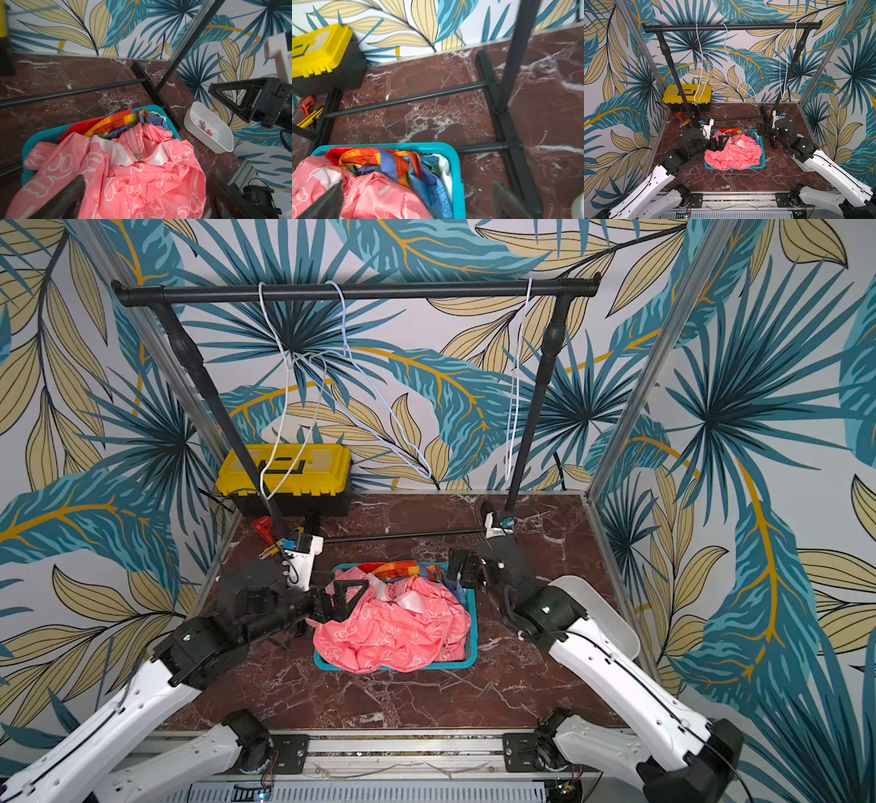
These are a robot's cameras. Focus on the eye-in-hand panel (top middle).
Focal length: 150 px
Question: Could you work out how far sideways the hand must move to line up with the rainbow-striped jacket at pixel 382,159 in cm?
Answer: 6.1 centimeters to the left

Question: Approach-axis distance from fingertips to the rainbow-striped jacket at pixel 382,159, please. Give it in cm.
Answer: 13.0 centimeters

